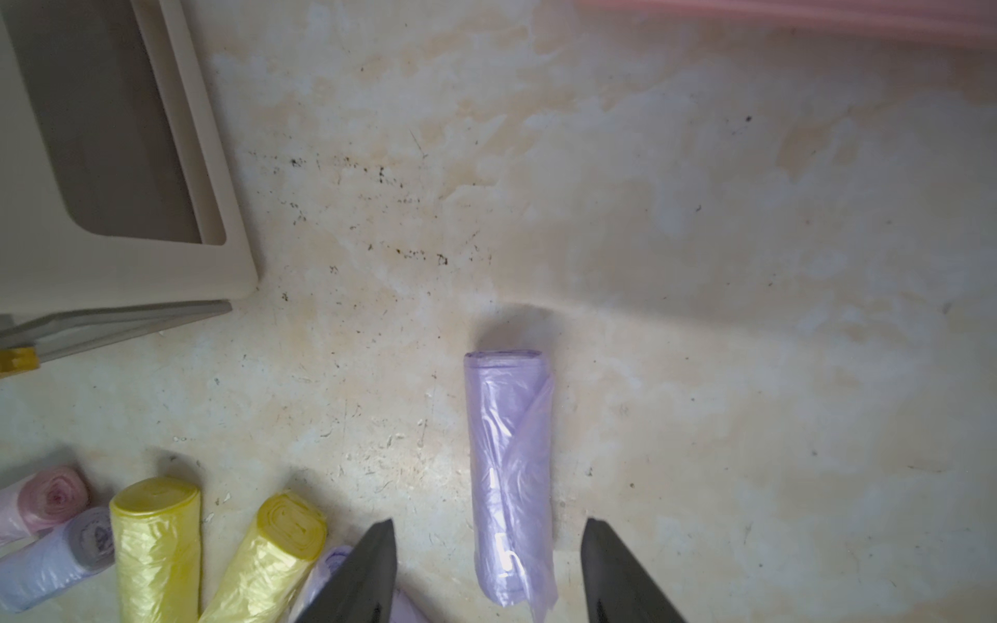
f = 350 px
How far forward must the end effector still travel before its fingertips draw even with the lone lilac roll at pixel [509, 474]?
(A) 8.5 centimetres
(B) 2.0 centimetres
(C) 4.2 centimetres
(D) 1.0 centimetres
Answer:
(C)
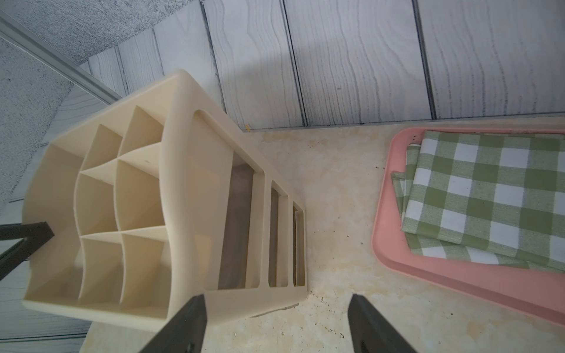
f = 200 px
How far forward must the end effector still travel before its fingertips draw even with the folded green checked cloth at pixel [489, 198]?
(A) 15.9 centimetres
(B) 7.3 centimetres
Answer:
(A)
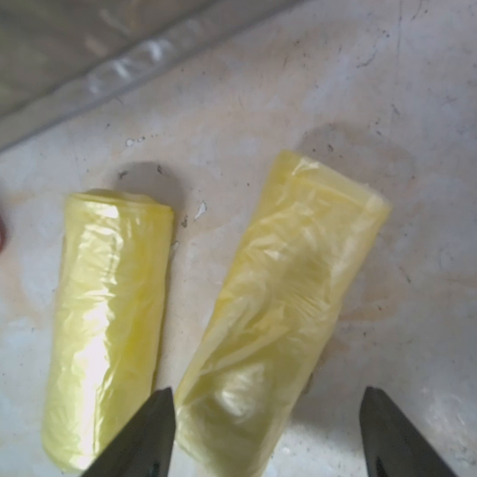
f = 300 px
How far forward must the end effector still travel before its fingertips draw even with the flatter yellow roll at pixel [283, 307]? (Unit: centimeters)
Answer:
0.9 centimetres
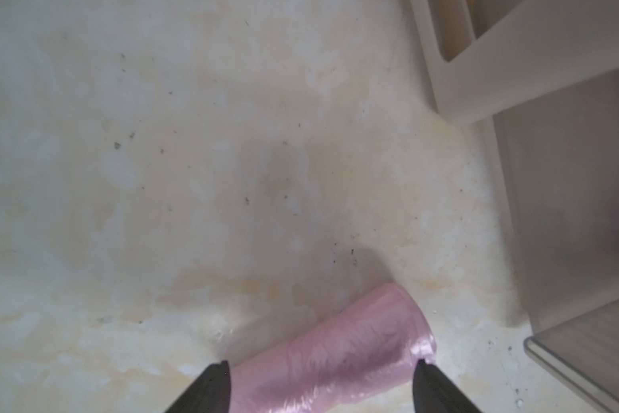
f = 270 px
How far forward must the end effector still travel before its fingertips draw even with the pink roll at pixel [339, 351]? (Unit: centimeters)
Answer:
1.3 centimetres
